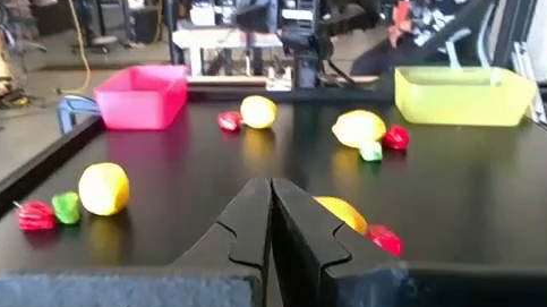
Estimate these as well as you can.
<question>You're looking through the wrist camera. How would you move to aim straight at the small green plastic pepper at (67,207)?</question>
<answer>19.1 cm left, 15.1 cm down.</answer>
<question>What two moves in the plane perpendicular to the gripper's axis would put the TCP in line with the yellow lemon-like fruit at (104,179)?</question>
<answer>15.2 cm left, 12.4 cm down.</answer>
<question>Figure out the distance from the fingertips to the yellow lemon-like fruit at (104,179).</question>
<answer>~31.6 cm.</answer>
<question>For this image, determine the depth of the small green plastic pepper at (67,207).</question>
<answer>~38.2 cm.</answer>
